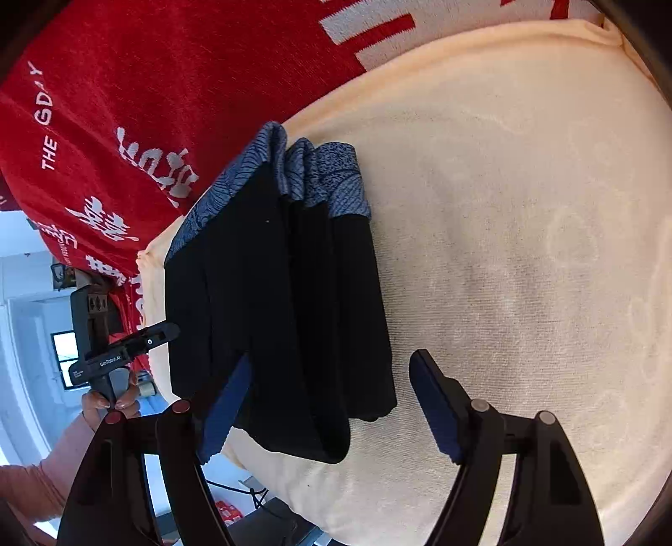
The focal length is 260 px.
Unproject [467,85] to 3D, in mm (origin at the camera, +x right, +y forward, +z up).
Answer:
(86, 108, 125)

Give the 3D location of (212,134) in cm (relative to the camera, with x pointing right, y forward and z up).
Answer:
(-10.7, 18.9, 13.7)

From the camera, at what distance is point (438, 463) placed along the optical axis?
12.0 cm

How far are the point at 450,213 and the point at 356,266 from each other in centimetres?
6.0

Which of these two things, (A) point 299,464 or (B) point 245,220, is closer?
(B) point 245,220

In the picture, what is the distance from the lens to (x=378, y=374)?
0.13m

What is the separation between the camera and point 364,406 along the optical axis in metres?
0.12

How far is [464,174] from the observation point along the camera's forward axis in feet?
0.39

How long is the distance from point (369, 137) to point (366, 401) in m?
0.17

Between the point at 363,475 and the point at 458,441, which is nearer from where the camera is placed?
the point at 458,441

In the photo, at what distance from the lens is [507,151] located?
0.10 meters

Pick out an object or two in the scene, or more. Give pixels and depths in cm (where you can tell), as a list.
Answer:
- towel [525, 252]: 10.0 cm
- folded pants [277, 315]

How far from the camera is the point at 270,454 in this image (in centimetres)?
23.5

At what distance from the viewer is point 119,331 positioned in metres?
1.13

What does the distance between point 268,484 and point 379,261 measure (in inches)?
12.01

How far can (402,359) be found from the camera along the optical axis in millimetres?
143

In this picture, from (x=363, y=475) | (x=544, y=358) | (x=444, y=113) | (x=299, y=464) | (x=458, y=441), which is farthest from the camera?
(x=299, y=464)

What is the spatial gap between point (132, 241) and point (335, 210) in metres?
0.61
